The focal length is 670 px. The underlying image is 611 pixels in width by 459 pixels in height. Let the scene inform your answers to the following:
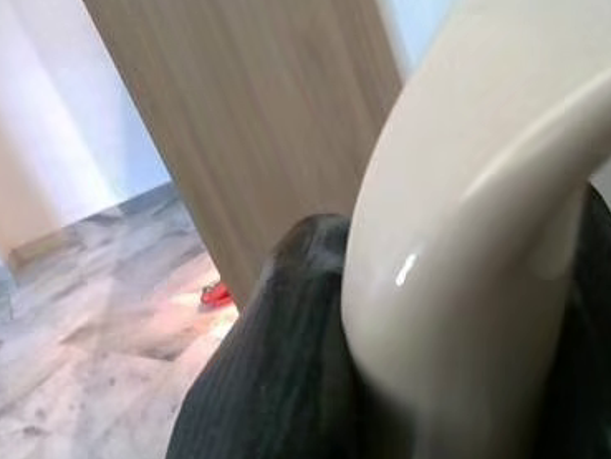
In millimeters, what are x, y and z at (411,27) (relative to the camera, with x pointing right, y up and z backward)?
(146, 276, -912)

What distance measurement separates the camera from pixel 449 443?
6.5 cm

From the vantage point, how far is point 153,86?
105.6 centimetres

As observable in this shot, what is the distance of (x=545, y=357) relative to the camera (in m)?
0.062

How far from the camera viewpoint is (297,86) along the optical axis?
1.076 metres

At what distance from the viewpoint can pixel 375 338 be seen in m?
0.062

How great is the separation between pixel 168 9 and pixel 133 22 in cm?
5.5

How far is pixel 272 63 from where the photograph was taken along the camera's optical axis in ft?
3.461

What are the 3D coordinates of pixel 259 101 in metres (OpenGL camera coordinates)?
(-0.071, 0.203, -1.078)

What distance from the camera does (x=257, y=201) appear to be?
1152mm

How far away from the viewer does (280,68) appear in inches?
41.72

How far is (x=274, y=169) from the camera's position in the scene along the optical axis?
1.130 metres

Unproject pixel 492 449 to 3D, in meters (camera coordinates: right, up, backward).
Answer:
(0.019, -0.022, -0.066)
